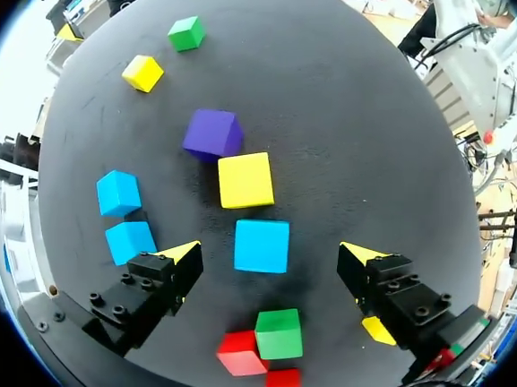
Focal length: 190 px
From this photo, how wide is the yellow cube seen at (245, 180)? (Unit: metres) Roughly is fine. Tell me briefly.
Side to side, the width of the yellow cube seen at (245, 180) is about 0.03 metres.
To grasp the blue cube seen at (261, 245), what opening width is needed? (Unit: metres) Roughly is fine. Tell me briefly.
The true width of the blue cube seen at (261, 245) is 0.03 metres.
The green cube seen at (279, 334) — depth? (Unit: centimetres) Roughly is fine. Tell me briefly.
The green cube seen at (279, 334) is at a depth of 9 centimetres.
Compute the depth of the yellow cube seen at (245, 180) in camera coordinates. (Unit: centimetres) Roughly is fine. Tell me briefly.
The depth of the yellow cube seen at (245, 180) is 11 centimetres.
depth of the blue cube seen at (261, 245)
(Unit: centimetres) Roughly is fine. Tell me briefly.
Looking through the camera, the blue cube seen at (261, 245) is about 10 centimetres away.
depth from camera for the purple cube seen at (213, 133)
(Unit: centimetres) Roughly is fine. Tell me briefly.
The purple cube seen at (213, 133) lies at roughly 11 centimetres from the camera.
